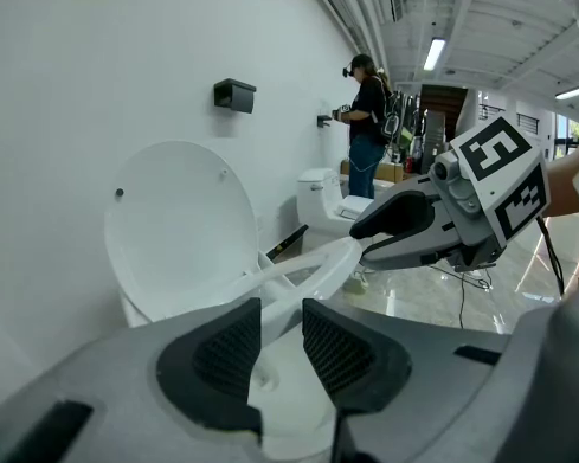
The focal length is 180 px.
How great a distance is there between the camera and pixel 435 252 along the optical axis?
132mm

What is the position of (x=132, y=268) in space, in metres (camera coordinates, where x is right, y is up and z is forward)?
(-0.321, -0.084, 0.292)

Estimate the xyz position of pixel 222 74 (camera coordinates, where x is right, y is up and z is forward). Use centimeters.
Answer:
(-29.9, 71.1, 59.8)

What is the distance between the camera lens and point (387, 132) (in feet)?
3.862

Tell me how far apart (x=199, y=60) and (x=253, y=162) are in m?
0.575

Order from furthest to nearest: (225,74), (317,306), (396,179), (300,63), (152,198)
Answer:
(396,179) → (300,63) → (225,74) → (152,198) → (317,306)

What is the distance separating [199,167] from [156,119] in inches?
13.94

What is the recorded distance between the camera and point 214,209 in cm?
43.3

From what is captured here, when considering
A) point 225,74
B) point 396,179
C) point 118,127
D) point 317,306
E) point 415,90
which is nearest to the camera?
point 317,306

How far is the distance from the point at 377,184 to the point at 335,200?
2.559 ft

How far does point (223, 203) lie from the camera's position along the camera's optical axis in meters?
0.445

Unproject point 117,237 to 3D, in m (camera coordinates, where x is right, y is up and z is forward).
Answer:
(-0.336, -0.020, 0.267)

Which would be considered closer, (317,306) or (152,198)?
(317,306)

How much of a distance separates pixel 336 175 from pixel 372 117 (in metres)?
0.590

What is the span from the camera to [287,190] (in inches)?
51.44

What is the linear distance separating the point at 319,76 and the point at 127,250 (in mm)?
1896

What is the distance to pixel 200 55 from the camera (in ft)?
1.584

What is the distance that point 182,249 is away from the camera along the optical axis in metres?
0.383

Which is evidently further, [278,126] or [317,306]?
[278,126]

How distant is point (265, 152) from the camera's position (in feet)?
3.281

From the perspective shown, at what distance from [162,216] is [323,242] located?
110.1 centimetres

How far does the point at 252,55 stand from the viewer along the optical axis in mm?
684

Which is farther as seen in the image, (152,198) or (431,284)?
(431,284)
